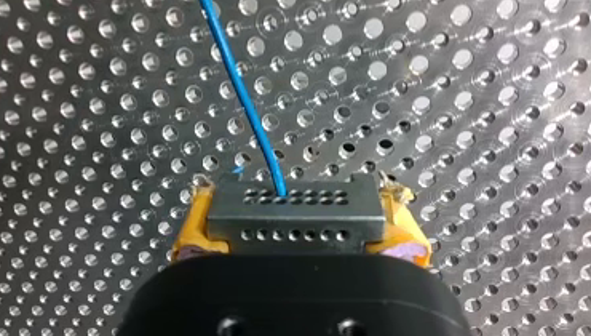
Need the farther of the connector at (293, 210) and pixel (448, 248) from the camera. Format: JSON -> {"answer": "pixel (448, 248)"}
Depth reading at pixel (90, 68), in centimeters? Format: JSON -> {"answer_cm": 27.1}
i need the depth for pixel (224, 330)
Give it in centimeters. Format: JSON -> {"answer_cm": 7.0}
